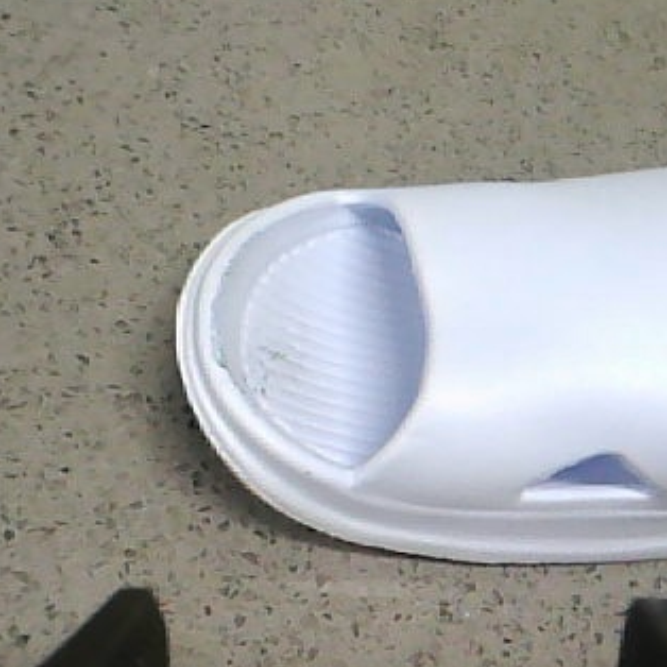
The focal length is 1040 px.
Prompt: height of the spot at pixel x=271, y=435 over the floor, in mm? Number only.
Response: 32

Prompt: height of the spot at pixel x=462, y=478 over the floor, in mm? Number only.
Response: 33

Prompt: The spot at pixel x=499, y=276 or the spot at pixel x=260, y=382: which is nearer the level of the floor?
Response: spot at pixel x=260, y=382

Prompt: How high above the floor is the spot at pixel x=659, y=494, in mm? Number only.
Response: 32

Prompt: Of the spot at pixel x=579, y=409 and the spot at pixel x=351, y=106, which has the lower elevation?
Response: spot at pixel x=351, y=106

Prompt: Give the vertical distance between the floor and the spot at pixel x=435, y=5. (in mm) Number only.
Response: 0

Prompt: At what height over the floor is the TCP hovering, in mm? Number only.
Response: 99

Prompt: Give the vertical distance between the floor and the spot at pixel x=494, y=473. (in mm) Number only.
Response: 35

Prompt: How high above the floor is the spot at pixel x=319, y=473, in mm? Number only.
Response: 28

